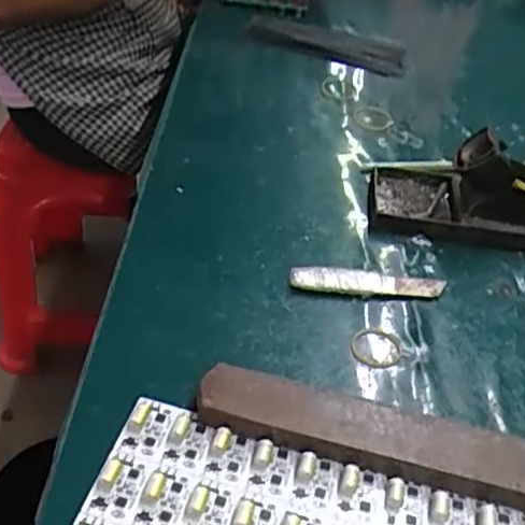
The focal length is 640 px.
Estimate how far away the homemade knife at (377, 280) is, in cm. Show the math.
Edges: (289, 275), (443, 291)
Real size across the line of sight: about 10.5 cm
Size in pixels = sqrt((443 - 289)^2 + (291 - 275)^2) = 155 px
Depth = focal length * real size / size in pixels = 640 * 10.5 / 155 = 43.4 cm
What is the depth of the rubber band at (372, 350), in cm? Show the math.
Edges: (350, 349), (403, 350)
Real size across the line of sight: about 3.2 cm
Size in pixels = sqrt((403 - 350)^2 + (350 - 349)^2) = 53 px
Depth = focal length * real size / size in pixels = 640 * 3.2 / 53 = 38.6 cm
